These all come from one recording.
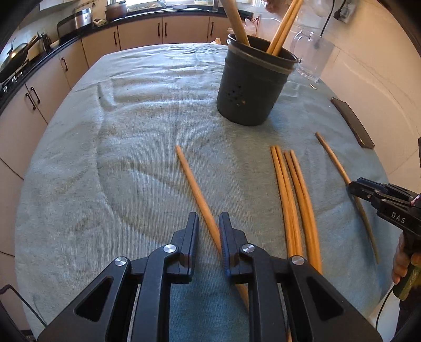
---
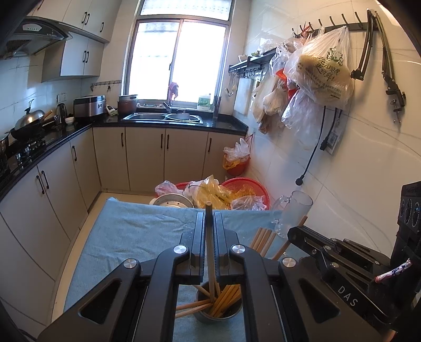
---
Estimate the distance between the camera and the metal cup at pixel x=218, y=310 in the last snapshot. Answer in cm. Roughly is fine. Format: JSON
{"answer_cm": 22}

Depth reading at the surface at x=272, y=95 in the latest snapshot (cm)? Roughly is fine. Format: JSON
{"answer_cm": 78}

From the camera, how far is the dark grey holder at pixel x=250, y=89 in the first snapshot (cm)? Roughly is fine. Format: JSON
{"answer_cm": 15}

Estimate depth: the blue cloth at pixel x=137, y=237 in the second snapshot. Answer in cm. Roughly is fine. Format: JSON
{"answer_cm": 40}

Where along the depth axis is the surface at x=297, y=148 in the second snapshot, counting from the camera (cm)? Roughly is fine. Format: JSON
{"answer_cm": 72}

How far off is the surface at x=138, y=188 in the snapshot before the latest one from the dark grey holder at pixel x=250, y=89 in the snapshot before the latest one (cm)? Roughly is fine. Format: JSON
{"answer_cm": 15}

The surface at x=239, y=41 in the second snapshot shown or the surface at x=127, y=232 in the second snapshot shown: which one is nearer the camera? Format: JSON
{"answer": "surface at x=127, y=232 in the second snapshot shown"}

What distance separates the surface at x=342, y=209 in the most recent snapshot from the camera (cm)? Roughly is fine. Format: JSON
{"answer_cm": 43}

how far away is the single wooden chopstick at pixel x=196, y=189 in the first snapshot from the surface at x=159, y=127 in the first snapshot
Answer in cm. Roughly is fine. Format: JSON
{"answer_cm": 9}

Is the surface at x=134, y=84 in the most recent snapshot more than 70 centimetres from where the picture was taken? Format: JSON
{"answer": true}

